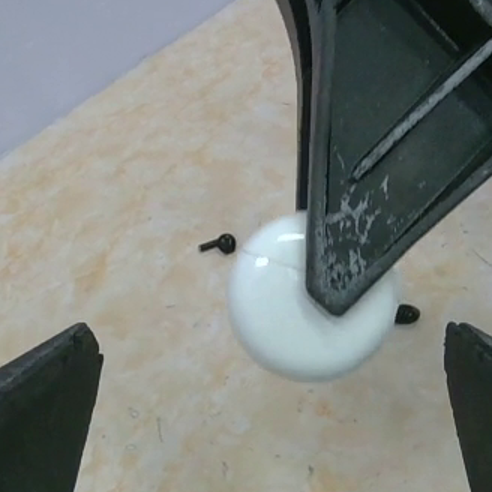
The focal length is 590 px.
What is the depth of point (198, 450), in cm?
37.4
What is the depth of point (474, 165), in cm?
14.8
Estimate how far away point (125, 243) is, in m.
0.52
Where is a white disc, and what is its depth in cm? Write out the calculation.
Position in the image: (293, 338)
Opposite edges: (236, 260), (376, 350)
Apparent span = √((376 − 236)² + (350 − 260)²) = 166 px
Real span ≈ 4.6 cm
Depth = focal length × real span / apparent span = 590 × 4.6 / 166 = 16.3 cm
